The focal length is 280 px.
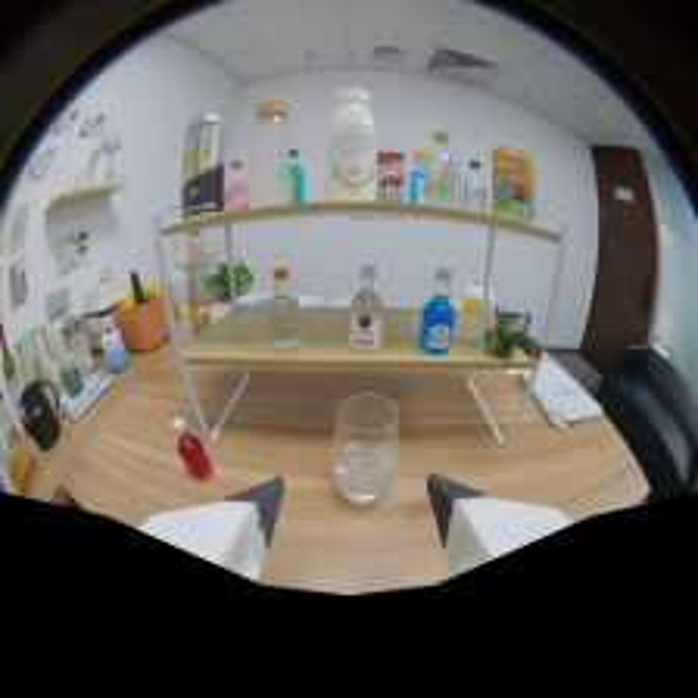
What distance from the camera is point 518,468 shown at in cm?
32.5

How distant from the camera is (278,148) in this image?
8.78 inches

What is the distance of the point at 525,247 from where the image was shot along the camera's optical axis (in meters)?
1.870

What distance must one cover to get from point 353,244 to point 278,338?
183.5 cm

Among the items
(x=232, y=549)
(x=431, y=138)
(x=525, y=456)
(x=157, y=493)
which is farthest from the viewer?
(x=431, y=138)

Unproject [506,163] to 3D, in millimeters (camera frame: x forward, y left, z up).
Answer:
(206, -174, 208)

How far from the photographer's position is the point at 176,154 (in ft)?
3.122

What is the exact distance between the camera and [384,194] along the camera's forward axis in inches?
70.10

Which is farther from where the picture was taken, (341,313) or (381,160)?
(381,160)

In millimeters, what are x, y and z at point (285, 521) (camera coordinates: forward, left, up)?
(272, 76, -204)

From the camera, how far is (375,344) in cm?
31.7

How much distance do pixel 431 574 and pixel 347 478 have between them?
15.1 cm

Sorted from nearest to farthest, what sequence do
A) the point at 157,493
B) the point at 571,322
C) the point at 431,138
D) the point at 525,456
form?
the point at 157,493
the point at 525,456
the point at 431,138
the point at 571,322

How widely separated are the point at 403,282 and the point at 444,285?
73.96 inches

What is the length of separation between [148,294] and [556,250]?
113.89 inches

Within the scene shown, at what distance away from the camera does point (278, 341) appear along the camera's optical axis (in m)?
0.316

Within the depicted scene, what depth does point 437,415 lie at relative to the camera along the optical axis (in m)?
0.453

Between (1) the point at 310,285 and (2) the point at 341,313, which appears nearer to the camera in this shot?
(2) the point at 341,313

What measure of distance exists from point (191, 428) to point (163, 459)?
0.282 ft

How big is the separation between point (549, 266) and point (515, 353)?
95.05 inches

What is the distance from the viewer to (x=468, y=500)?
8.7 cm

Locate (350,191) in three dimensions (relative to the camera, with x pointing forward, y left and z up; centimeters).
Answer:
(23.7, -0.1, 15.8)
